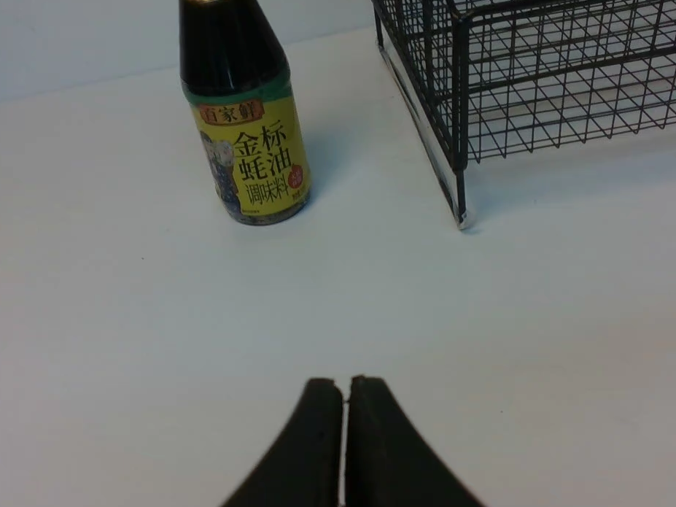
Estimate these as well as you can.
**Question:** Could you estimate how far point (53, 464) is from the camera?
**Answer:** Maybe 283 millimetres.

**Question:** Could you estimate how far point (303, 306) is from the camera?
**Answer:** Maybe 334 millimetres.

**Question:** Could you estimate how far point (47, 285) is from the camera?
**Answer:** Maybe 371 millimetres.

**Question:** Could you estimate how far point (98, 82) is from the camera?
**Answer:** Maybe 557 millimetres.

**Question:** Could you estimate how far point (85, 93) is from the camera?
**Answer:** Maybe 546 millimetres.

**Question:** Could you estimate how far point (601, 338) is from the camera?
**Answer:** Maybe 296 millimetres.

